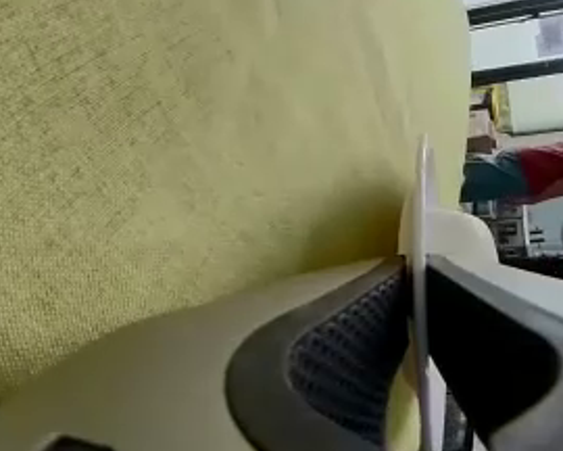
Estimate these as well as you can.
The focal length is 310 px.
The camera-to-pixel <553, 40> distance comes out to 79.7 in.
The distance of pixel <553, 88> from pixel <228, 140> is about 160.7 in.
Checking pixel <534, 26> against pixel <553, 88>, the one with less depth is pixel <534, 26>.
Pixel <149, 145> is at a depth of 4.5 in.
